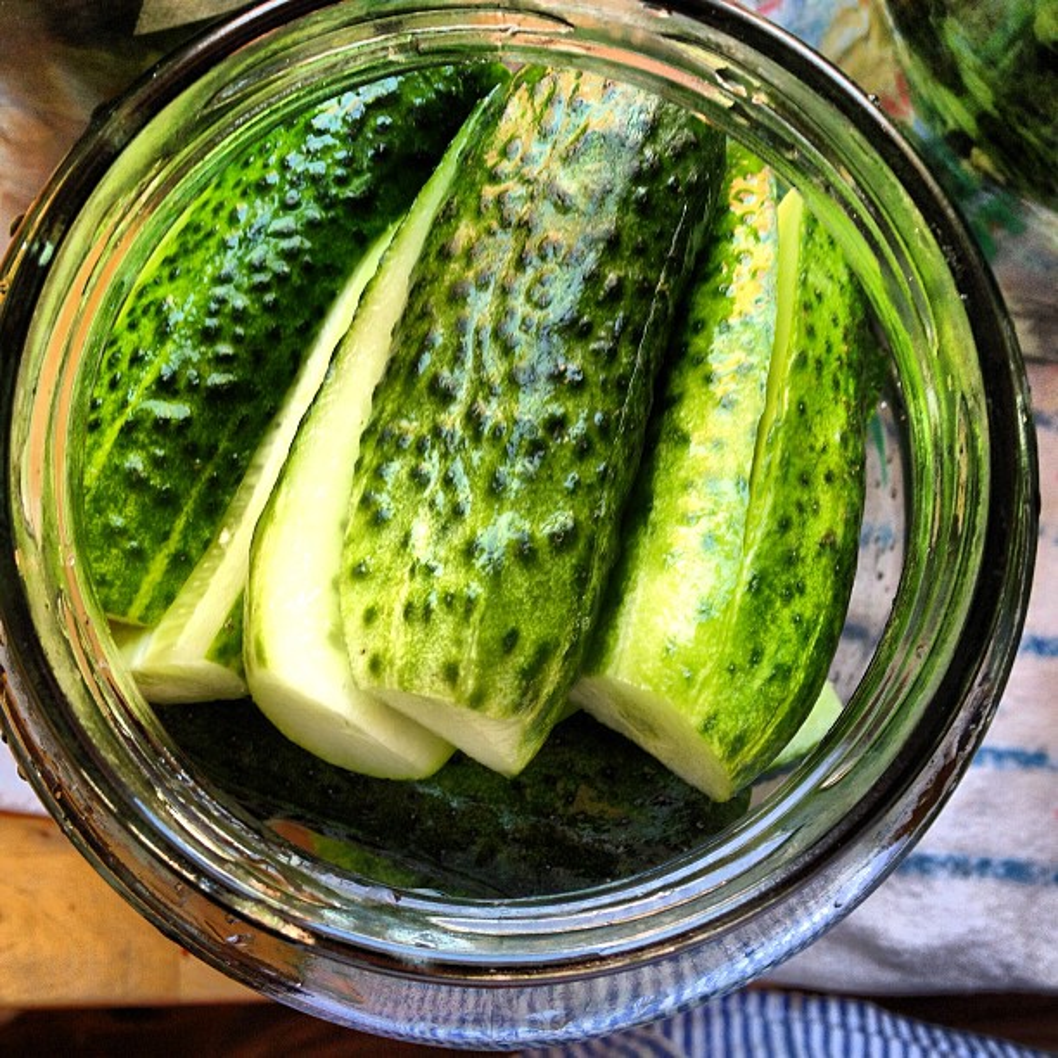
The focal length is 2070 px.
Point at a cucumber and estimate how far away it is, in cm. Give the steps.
Location: (522, 407)
Endpoints: (434, 728), (611, 85)
Apparent size = √((611 − 434)² + (728 − 85)²) = 667 px
Real size ≈ 7.0 cm
Distance = focal length × real size ÷ apparent size = 2070 × 7.0 ÷ 667 = 21.7 cm
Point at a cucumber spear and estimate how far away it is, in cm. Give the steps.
Location: (740, 503)
Endpoints: (694, 783), (797, 197)
Apparent size = √((797 − 694)² + (783 − 197)²) = 595 px
Real size ≈ 6.4 cm
Distance = focal length × real size ÷ apparent size = 2070 × 6.4 ÷ 595 = 22.3 cm
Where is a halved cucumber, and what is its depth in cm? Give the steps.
Location: (317, 535)
Endpoints: (306, 747), (488, 104)
Apparent size = √((488 − 306)² + (747 − 104)²) = 668 px
Real size ≈ 7.2 cm
Distance = focal length × real size ÷ apparent size = 2070 × 7.2 ÷ 668 = 22.3 cm
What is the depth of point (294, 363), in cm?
23.2
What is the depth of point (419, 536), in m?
0.213
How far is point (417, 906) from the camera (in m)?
0.220
